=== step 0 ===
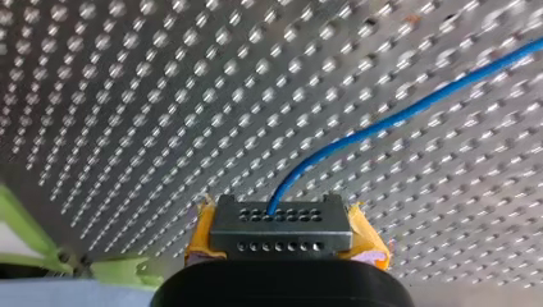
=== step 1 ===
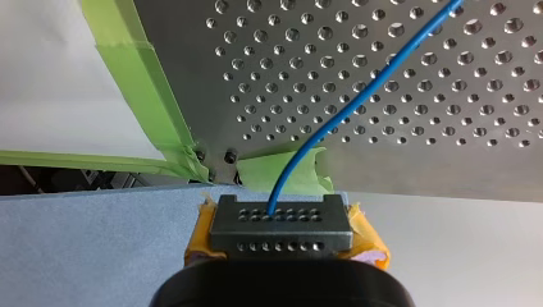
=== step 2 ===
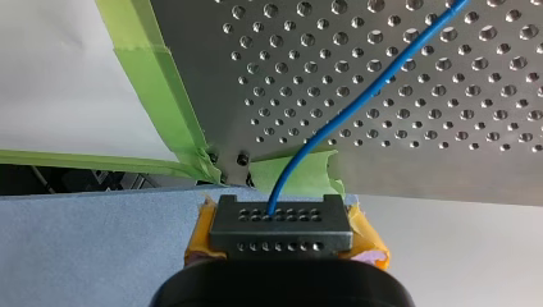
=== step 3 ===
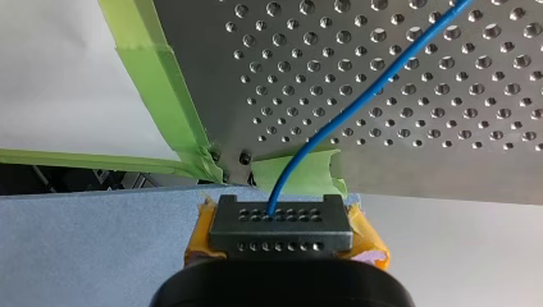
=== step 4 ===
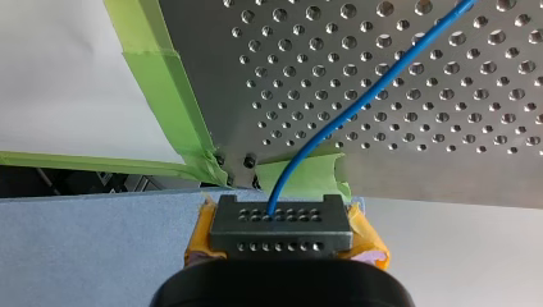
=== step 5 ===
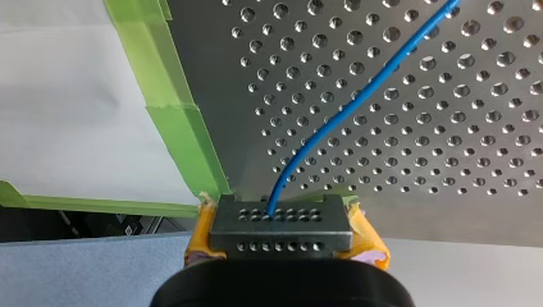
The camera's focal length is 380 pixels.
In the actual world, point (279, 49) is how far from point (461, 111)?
4.8 in
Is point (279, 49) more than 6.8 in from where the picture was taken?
Yes
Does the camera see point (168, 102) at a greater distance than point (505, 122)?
Yes
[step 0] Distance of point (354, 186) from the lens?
11.2 in
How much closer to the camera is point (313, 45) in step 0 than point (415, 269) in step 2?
19.6 in
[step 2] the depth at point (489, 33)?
8.5 in
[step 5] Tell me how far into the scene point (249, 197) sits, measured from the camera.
14.1 in
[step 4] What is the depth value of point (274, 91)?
11.0 in
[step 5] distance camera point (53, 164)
15.6 in
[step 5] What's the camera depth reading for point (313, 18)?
8.7 in
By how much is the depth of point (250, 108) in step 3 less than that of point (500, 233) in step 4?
10.5 in
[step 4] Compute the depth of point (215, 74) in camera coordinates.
11.0 in
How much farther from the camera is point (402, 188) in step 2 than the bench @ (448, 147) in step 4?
1.7 in
